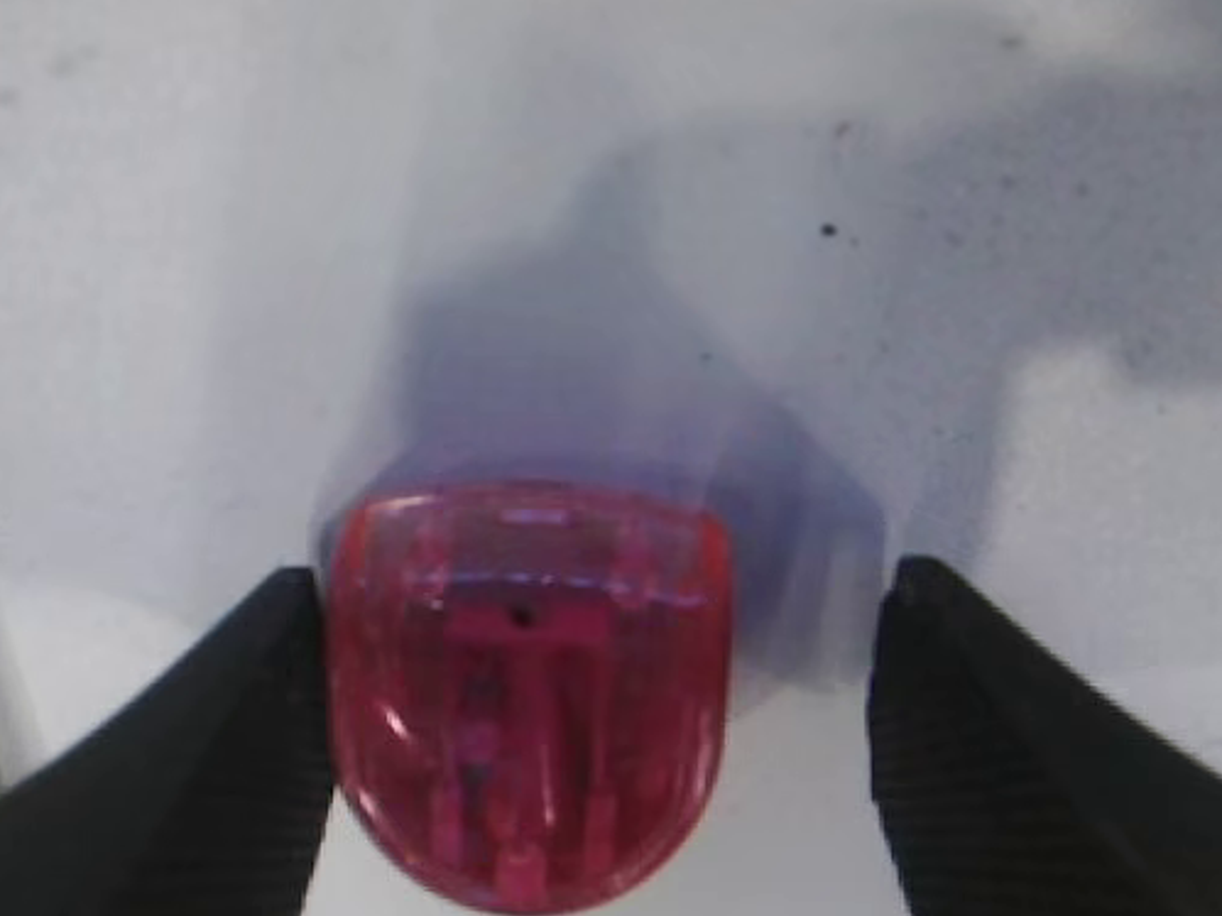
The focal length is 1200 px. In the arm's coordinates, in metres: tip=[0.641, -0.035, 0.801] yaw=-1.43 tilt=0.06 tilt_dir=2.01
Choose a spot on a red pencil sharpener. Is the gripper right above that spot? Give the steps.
Red pencil sharpener: pixel (530, 699)
Spot straight below the gripper: (592, 596)
Offset right in the picture: about -0.005 m
Offset up in the picture: about -0.001 m
Picture right, in the arm's axes = (cos(yaw), sin(yaw)) = (cos(-1.43), sin(-1.43)) = (0.140, -0.990)
Picture up, in the arm's axes = (-sin(yaw), cos(yaw)) = (0.990, 0.140)
Move = offset right * picture right + offset up * picture up = -0.005 * (0.140, -0.990) + (-0.001) * (0.990, 0.140) = (-0.002, 0.005) m
Goal = tip + move = (0.641, -0.035) + (-0.002, 0.005) = (0.639, -0.030) m
Distance to move = sqrt((-0.002)^2 + 0.005^2) = 0.005 m
Lined up (within 0.02 m)? 0.005 < 0.02, so yes
